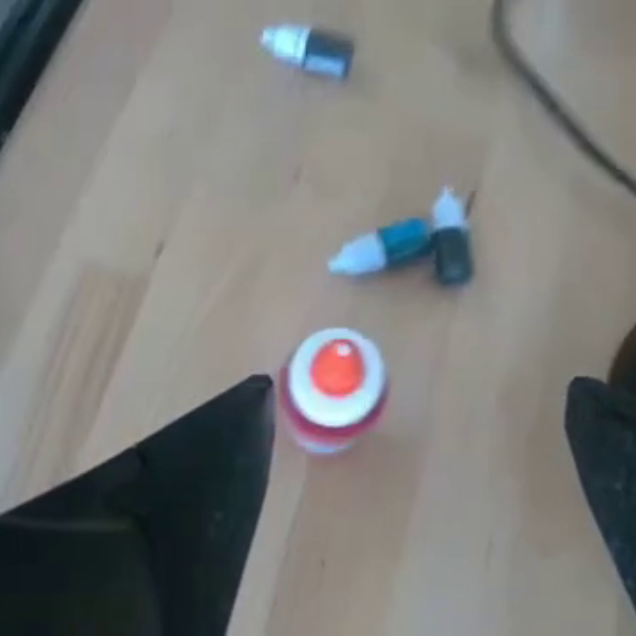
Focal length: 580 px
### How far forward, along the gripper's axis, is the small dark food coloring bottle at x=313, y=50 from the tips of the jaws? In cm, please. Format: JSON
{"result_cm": 23.5}

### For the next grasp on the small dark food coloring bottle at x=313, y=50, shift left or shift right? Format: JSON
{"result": "left"}

